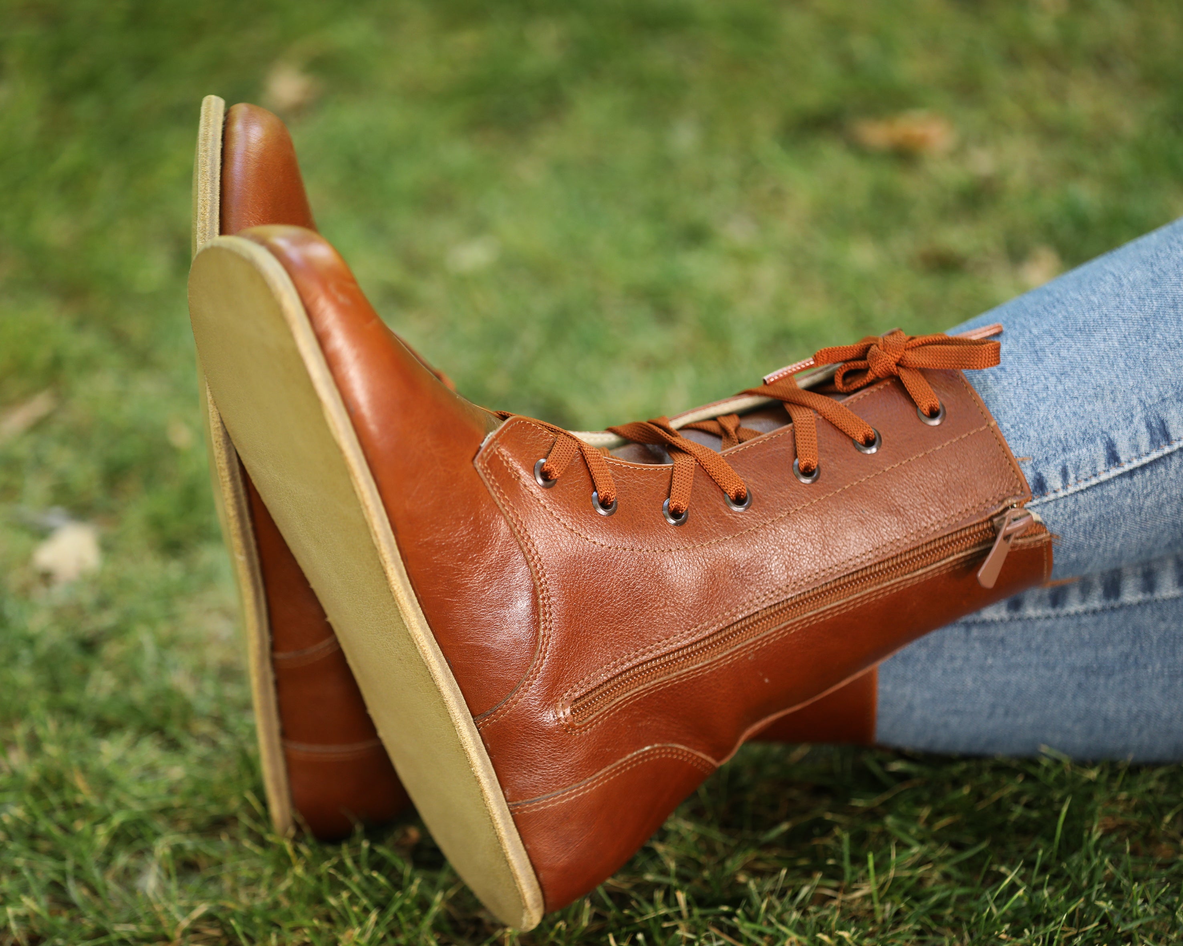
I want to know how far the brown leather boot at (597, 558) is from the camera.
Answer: It's 45.4 centimeters away.
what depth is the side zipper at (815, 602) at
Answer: Roughly 47.5 centimeters.
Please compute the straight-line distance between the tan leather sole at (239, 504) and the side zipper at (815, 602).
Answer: Approximately 19.9 centimeters.
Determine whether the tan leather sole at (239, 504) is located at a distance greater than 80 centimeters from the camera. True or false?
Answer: False.
